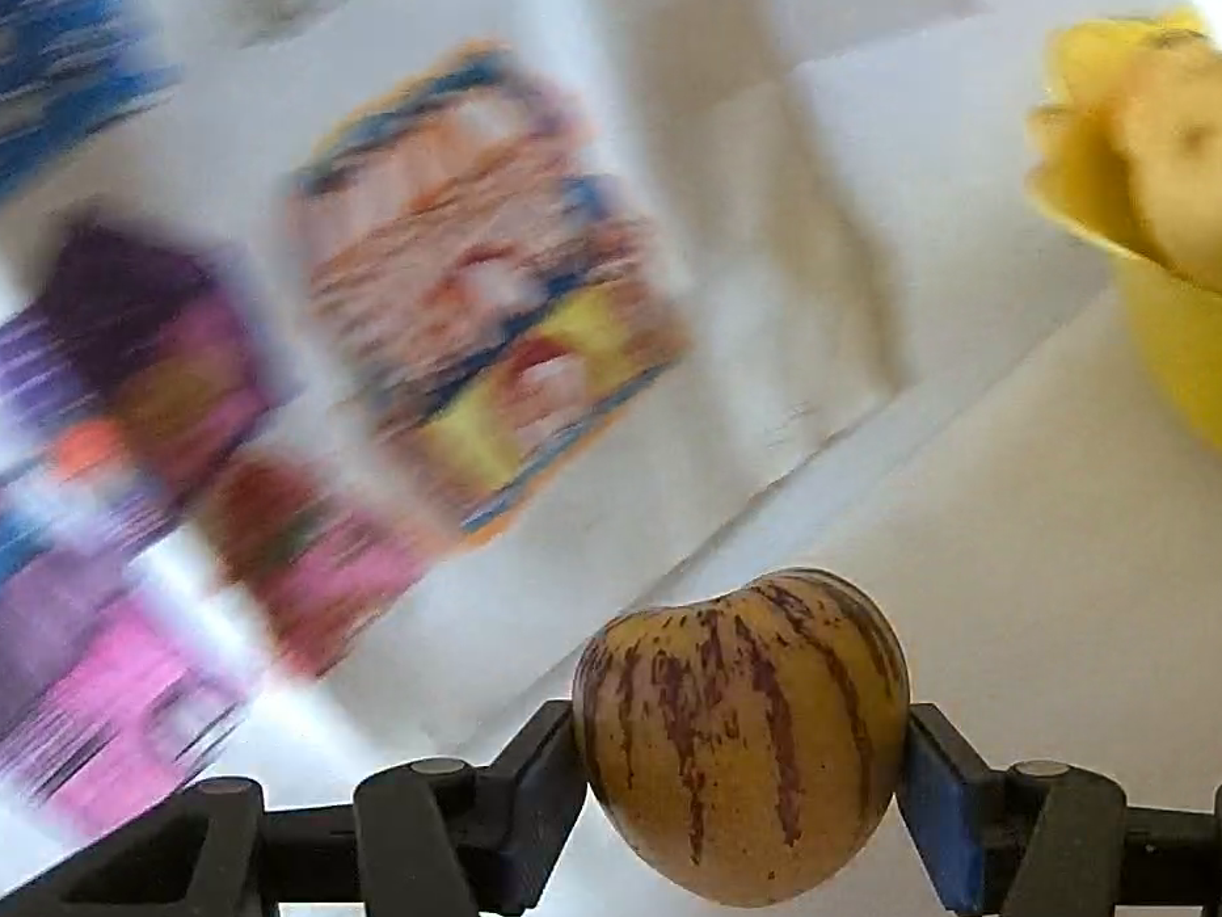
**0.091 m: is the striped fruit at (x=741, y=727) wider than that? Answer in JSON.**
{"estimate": false}

